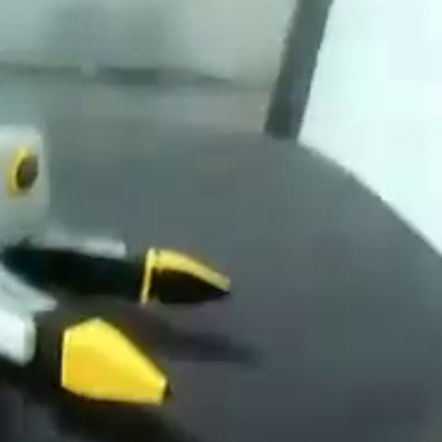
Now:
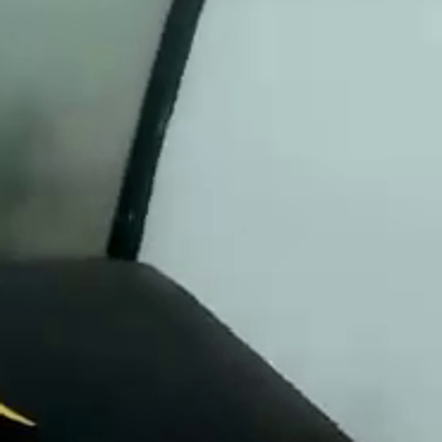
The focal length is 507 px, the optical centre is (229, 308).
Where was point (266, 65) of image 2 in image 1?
out of view
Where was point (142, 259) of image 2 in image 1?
[303, 139]
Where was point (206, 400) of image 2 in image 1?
[389, 282]
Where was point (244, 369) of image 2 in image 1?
[423, 252]
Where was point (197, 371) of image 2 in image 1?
[376, 251]
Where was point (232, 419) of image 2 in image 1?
[418, 304]
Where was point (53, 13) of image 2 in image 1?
out of view
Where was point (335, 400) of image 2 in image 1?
out of view
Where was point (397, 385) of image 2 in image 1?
out of view
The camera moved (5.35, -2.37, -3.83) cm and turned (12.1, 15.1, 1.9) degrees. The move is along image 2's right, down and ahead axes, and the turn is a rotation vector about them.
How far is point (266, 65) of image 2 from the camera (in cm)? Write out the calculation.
Same point in image 1: out of view, so can't triangulate
Estimated depth ≈ 68.3 cm
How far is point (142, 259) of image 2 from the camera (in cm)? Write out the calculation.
Same point in image 1: (303, 139)
Lens distortion: too large to triangulate
Estimated depth ≈ 95.7 cm
